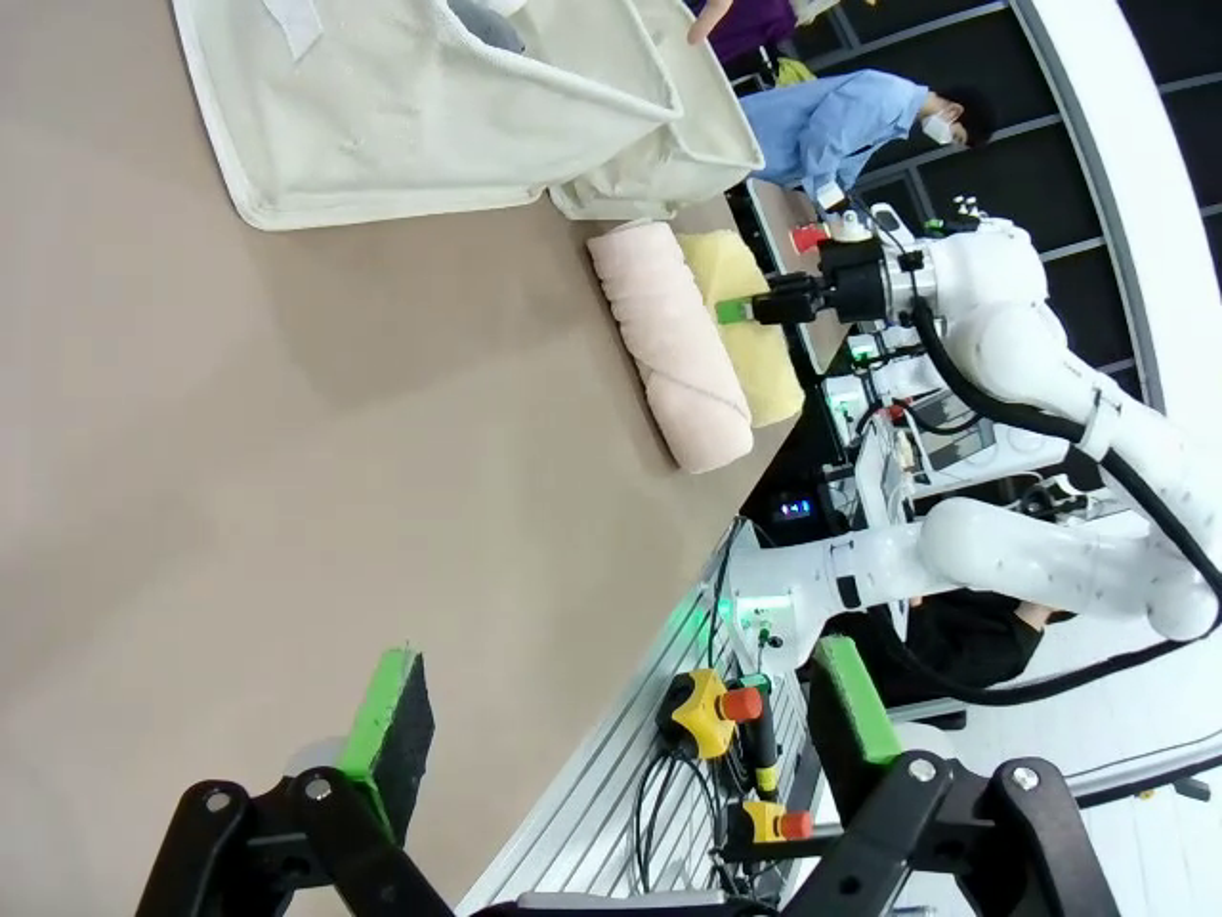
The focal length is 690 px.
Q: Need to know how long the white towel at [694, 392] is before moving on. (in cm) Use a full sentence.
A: The estimate for the length of the white towel at [694, 392] is 21.1 cm.
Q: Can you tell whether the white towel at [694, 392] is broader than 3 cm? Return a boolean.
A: true
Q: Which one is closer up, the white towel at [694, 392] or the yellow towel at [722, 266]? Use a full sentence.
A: The white towel at [694, 392] and the yellow towel at [722, 266] differ in depth, and the closer of them is the white towel.
